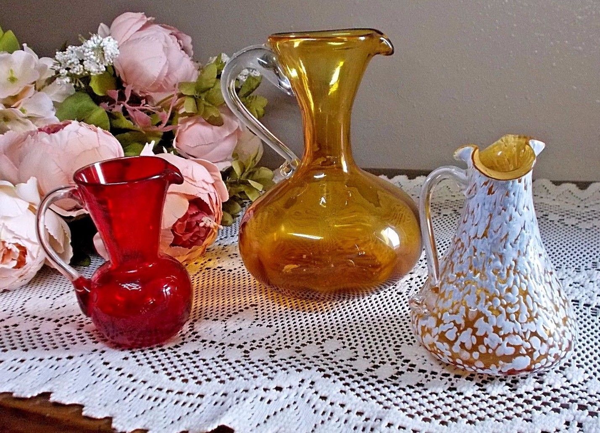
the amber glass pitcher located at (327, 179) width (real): 10cm
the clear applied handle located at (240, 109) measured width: 4cm
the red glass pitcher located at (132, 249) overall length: 11cm
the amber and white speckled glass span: 12cm
